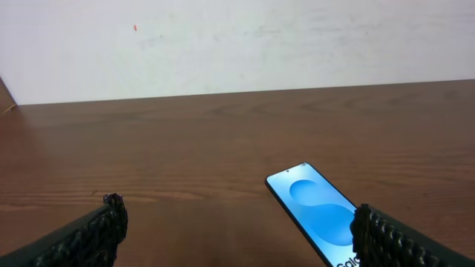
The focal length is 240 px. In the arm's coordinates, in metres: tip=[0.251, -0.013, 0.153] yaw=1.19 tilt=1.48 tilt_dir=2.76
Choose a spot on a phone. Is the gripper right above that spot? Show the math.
Phone: at (319, 208)
Where the gripper would land: below the picture
Error right in the picture ≈ 0.090 m
Error up in the picture ≈ 0.134 m
Picture right, in the arm's axes = (cos(yaw), sin(yaw)) = (cos(1.19), sin(1.19)) = (0.372, 0.928)
Picture up, in the arm's axes = (-sin(yaw), cos(yaw)) = (-0.928, 0.372)
Move = error right × picture right + error up × picture up = 0.090 × (0.372, 0.928) + 0.134 × (-0.928, 0.372) = (-0.091, 0.133) m
New position = tip + move = (0.251, -0.013) + (-0.091, 0.133) = (0.160, 0.120) m
Distance to move = √((-0.091)² + 0.133²) = 0.161 m
Lined up (within 0.02 m)? 0.161 ≥ 0.02, so no
